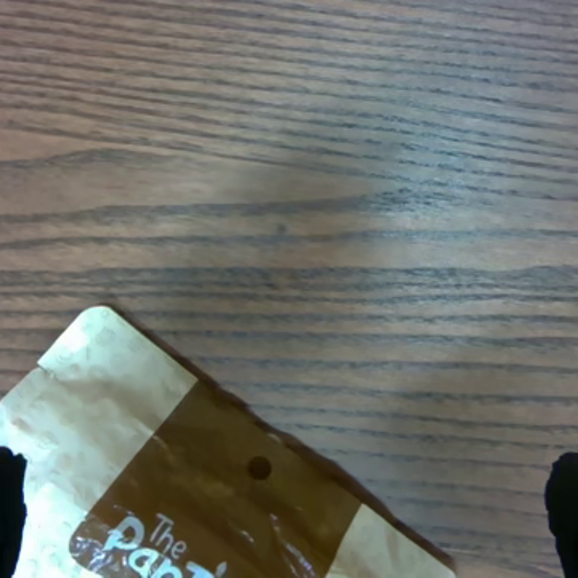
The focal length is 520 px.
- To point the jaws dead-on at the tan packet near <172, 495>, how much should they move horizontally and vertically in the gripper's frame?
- 3.9 centimeters left / 5.3 centimeters down
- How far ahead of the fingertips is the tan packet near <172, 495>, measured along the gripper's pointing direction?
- About 4.6 centimeters
